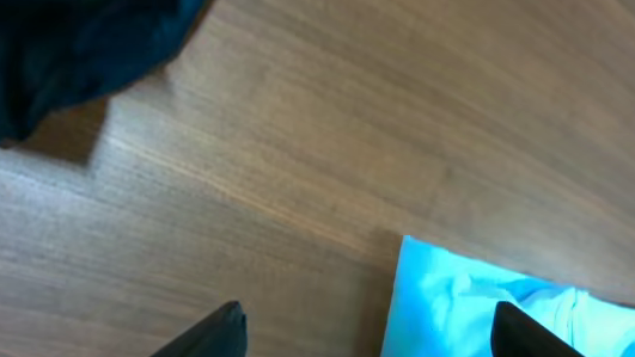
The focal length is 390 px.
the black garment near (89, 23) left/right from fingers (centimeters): 15.6 to the left
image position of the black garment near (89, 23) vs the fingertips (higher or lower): higher
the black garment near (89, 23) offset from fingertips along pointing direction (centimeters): 15.8
